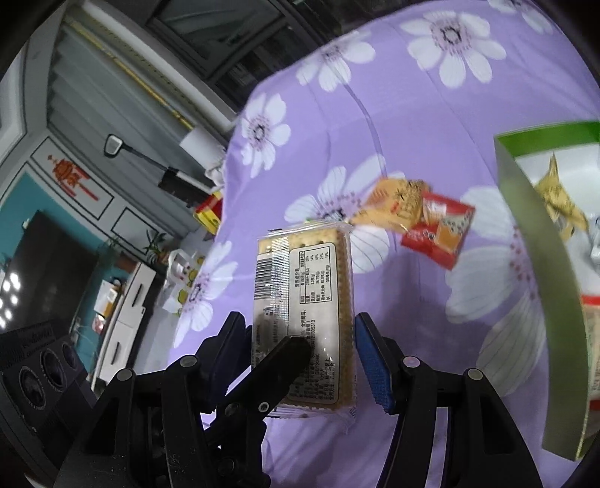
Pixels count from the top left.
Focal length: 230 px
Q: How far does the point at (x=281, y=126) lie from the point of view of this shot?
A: The camera is 554 mm from the point at (x=281, y=126).
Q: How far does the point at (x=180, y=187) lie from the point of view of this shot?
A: The camera is 1234 mm from the point at (x=180, y=187).
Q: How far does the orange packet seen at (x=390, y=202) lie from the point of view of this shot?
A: The camera is 247 mm from the orange packet seen at (x=390, y=202).
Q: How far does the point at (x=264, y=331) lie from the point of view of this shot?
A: The camera is 123 mm from the point at (x=264, y=331).
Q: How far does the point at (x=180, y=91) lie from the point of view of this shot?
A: The camera is 981 mm from the point at (x=180, y=91).
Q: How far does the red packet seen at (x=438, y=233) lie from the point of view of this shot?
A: The camera is 193 mm from the red packet seen at (x=438, y=233).
